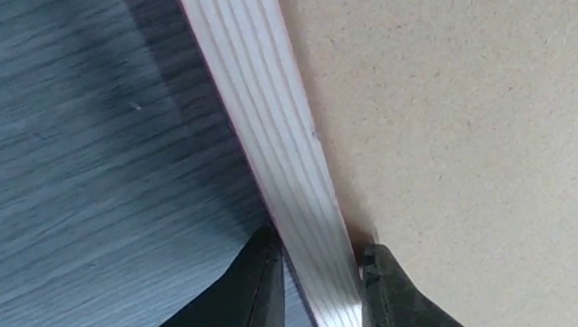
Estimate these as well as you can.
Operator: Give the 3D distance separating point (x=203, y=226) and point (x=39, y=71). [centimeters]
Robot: 5 centimeters
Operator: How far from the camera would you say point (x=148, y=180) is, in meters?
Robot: 0.13 meters
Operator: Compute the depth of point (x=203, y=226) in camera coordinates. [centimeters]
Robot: 14 centimeters
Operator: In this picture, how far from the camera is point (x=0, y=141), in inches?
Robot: 5 inches
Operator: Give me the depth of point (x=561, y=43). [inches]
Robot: 5 inches
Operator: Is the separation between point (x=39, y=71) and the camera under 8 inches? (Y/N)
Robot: Y
